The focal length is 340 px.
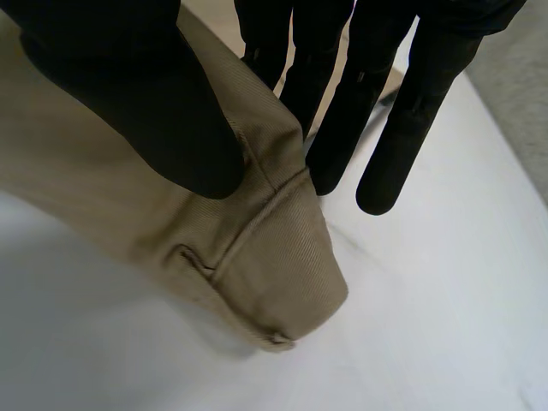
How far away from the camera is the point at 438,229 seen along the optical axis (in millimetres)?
287

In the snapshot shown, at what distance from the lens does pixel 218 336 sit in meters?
0.149

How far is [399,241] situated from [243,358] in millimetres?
151

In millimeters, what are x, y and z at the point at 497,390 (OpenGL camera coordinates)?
(168, -140, -248)

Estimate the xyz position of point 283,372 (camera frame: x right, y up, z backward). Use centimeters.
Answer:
(0.6, -8.2, -16.1)

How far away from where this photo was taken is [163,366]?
0.443 ft

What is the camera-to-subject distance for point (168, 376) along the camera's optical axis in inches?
5.30

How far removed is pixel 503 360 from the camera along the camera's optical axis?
266 millimetres

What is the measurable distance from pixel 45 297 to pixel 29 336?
14 millimetres

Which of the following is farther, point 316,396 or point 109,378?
point 316,396

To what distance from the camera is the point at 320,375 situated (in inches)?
6.78

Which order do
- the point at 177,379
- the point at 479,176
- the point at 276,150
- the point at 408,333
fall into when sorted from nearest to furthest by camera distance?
the point at 276,150 → the point at 177,379 → the point at 408,333 → the point at 479,176

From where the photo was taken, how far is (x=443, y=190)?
32.8 cm

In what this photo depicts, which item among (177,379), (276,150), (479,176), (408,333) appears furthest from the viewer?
(479,176)

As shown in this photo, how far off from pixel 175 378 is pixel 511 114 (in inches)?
26.01

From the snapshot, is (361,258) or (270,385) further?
(361,258)

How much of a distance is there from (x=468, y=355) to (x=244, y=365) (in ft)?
0.607

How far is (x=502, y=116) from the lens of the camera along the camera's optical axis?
0.578m

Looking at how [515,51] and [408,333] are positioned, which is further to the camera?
[515,51]

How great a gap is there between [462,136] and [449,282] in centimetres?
26.6

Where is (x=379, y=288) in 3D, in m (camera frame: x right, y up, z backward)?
(0.071, -0.056, -0.220)

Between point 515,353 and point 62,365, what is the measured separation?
13.09 inches

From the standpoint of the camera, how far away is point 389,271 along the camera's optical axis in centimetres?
23.1
